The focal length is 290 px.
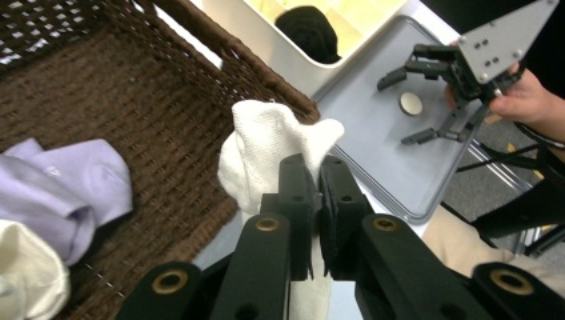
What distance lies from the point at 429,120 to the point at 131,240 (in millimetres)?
394

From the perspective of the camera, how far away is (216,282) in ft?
0.216

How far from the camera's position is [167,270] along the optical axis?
0.060m

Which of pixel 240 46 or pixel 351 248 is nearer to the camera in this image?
pixel 351 248

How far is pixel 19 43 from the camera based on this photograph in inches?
10.59

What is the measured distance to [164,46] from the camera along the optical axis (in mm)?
283

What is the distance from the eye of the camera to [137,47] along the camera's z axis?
31.5 centimetres

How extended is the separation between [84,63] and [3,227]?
178mm

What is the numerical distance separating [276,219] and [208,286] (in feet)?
0.073

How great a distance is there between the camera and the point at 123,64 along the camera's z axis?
12.04 inches

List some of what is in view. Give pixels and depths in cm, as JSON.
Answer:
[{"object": "white sock", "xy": [267, 152], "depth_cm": 12.9}, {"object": "lilac sock", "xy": [72, 180], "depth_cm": 24.0}]

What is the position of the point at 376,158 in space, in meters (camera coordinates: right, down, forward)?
(0.116, -0.002, 0.360)

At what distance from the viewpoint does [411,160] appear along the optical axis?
1.226ft

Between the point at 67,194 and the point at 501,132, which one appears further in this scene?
the point at 501,132

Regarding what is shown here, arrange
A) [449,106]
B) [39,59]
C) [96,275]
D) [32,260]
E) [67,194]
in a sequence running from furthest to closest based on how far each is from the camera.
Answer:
[449,106], [39,59], [96,275], [67,194], [32,260]

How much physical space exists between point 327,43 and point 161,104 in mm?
188

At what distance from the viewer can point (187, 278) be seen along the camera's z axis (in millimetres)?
58

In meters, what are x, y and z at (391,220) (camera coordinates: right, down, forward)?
(0.028, 0.016, 0.075)
